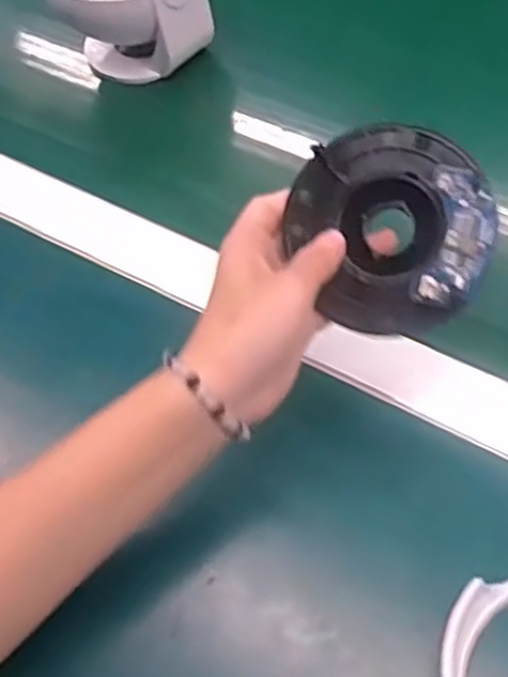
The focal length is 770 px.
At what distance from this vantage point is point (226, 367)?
1.084 feet

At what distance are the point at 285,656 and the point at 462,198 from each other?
22.5cm

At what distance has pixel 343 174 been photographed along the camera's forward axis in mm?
373

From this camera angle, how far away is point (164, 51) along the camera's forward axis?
54.8 centimetres

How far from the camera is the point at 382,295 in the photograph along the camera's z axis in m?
0.364

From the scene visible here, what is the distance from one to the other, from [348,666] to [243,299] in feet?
0.567

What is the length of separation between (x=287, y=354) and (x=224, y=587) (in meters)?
0.118

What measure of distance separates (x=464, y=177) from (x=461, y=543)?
17.9 centimetres

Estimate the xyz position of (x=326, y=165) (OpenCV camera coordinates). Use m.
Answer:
(0.037, -0.087, 0.375)

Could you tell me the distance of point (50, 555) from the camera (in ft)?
1.095

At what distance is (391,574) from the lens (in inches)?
14.77

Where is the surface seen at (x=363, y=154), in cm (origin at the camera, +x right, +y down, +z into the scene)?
(5.5, -9.2, 37.0)

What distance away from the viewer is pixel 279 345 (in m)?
0.340

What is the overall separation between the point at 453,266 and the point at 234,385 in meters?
0.116

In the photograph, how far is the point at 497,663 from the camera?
1.122ft

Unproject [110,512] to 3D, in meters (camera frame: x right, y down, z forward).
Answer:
(-0.057, 0.071, 0.338)

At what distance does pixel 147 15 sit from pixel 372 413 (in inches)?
12.38

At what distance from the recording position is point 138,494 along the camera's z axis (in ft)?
1.112
